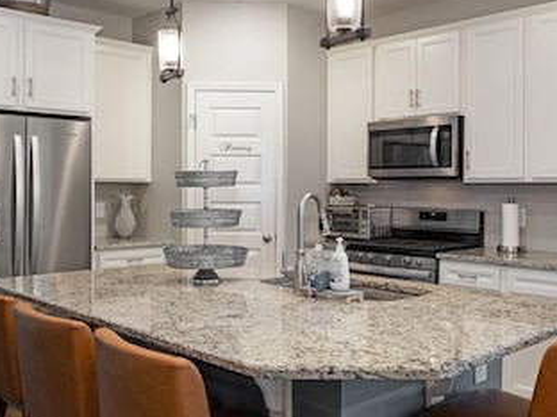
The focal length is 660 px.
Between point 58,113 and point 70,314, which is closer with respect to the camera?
point 70,314

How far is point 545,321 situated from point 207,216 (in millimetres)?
1245

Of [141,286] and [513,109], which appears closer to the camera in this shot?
[141,286]

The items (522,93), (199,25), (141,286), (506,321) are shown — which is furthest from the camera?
(199,25)

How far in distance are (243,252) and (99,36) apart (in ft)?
10.2

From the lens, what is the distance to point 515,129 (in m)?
3.90

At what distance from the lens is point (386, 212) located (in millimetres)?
4827

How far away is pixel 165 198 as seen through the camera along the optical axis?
5.03 m

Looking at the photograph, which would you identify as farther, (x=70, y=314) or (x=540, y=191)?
(x=540, y=191)

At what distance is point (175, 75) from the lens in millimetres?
2903

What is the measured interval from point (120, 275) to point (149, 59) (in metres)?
2.52

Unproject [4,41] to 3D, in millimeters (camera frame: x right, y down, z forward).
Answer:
(-1682, -1033, 4109)

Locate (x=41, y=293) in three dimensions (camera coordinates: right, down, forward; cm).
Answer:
(-90, 32, 261)

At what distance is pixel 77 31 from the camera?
443cm

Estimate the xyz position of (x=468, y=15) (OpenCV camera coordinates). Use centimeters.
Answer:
(134, -136, 449)

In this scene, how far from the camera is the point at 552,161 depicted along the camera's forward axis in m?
3.74

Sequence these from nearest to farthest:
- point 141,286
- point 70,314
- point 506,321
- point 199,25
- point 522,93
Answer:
1. point 506,321
2. point 70,314
3. point 141,286
4. point 522,93
5. point 199,25

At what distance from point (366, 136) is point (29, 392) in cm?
318

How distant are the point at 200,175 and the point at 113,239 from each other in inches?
106

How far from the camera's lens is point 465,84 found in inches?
162

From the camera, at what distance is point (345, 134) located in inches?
194

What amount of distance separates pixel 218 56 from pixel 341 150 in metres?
1.16

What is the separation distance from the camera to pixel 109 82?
4.87 m
